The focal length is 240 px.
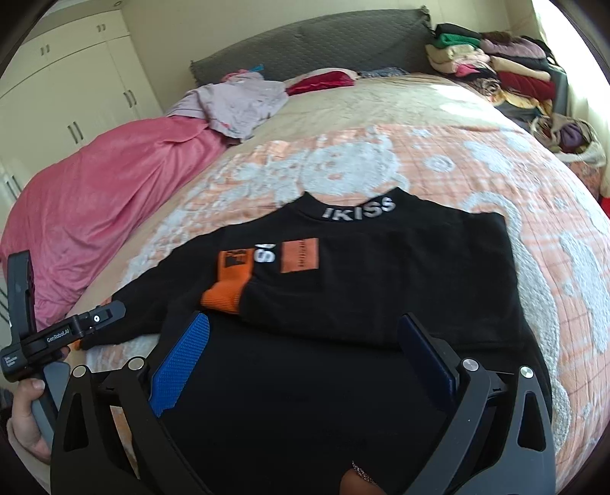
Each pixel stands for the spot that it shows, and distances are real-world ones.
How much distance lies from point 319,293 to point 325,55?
1.953m

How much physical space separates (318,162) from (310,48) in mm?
1694

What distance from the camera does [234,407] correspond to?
0.532 ft

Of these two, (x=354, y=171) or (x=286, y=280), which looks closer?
(x=286, y=280)

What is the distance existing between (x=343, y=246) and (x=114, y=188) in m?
0.576

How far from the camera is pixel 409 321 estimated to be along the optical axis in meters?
0.097

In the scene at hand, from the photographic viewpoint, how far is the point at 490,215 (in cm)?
21.0

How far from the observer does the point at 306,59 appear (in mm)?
1426

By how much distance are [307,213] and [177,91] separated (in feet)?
8.792

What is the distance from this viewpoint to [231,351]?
204 mm

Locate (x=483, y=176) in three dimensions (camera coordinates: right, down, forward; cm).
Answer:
(30.5, -12.3, 29.6)

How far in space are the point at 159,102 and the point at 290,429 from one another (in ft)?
10.214

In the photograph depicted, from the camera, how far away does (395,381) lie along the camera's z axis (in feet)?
0.494

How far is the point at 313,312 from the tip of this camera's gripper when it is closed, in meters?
0.081

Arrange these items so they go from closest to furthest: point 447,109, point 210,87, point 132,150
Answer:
1. point 132,150
2. point 447,109
3. point 210,87

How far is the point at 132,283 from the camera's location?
33.7 centimetres

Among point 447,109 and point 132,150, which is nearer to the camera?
point 132,150

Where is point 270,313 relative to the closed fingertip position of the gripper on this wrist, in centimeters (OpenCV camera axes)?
(-3.2, 2.4, 8.4)

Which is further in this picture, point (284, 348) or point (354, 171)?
point (354, 171)

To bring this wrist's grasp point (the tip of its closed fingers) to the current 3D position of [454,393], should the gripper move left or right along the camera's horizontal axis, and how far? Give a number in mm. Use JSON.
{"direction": "right", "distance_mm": 50}

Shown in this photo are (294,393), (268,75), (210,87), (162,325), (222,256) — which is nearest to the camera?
(294,393)

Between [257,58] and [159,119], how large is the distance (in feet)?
4.817

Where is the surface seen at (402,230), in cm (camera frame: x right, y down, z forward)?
(11.2, -2.1, 25.0)

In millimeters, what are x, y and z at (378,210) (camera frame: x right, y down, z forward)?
(93, -49, 280)

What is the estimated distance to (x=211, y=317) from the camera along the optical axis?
0.239 m

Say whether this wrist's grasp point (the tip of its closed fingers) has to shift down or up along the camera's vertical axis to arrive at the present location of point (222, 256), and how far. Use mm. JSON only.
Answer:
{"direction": "up", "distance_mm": 28}

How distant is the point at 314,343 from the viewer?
194mm
